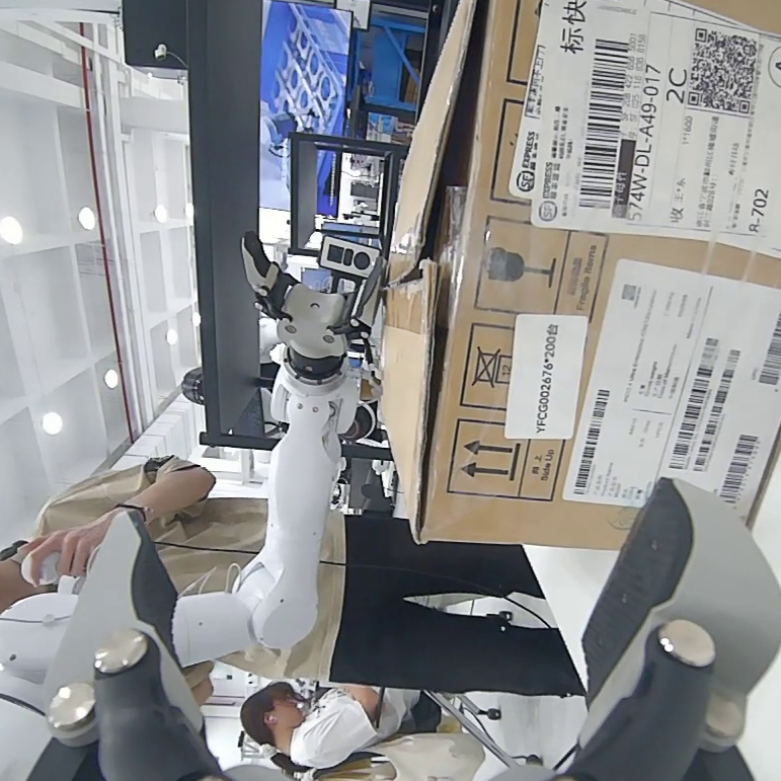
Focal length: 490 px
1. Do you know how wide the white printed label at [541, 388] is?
Approximately 2.9cm.
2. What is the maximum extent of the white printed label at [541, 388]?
Approximately 5.2cm.
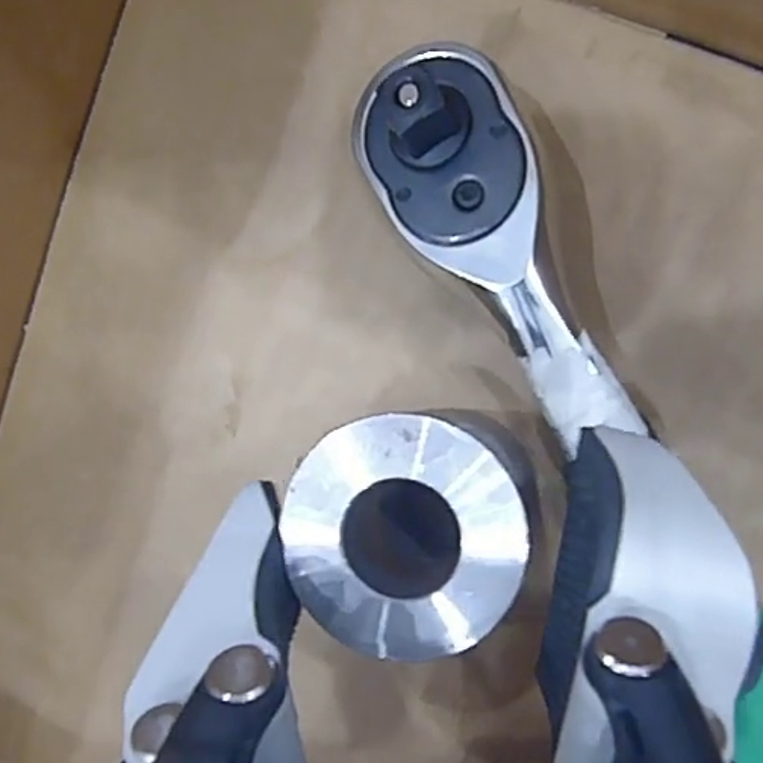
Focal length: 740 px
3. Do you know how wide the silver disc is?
Approximately 3.7cm.
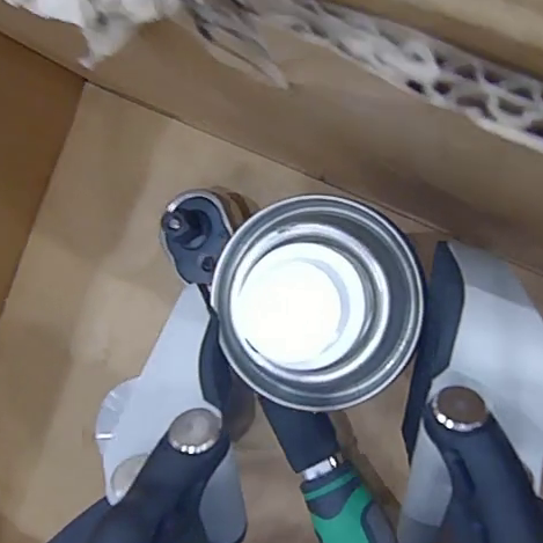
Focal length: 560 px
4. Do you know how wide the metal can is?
Approximately 4.1cm.
